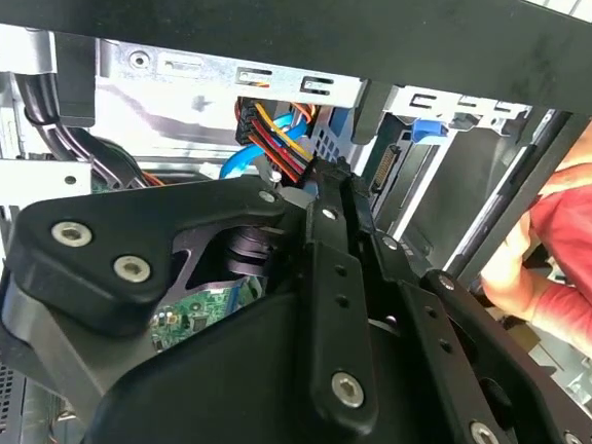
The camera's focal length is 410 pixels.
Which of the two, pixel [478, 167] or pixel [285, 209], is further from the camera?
Pixel [478, 167] sits farther back.

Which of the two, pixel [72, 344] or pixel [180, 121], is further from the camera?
Pixel [180, 121] sits farther back.

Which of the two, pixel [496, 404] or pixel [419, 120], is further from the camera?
Pixel [419, 120] sits farther back.

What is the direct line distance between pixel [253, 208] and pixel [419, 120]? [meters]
approx 0.103 m

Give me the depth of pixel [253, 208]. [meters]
Estimated at 0.108 m.

